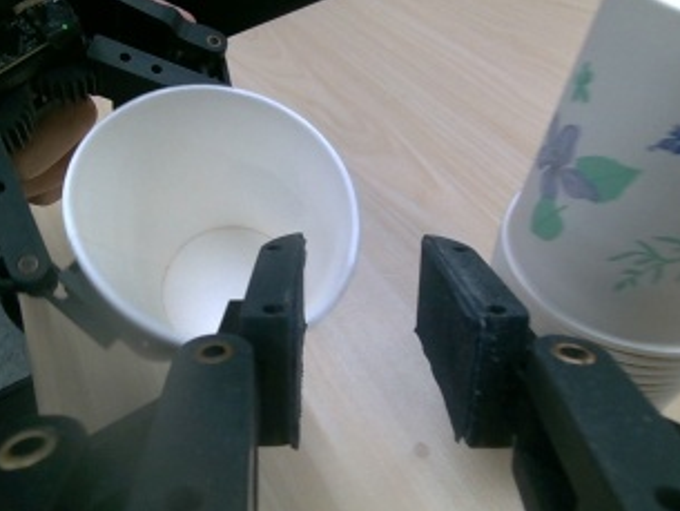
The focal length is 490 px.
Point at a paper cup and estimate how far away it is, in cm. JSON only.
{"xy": [208, 172], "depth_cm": 15.4}
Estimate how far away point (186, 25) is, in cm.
16.5
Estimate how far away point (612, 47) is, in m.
0.094
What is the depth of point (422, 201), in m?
0.301
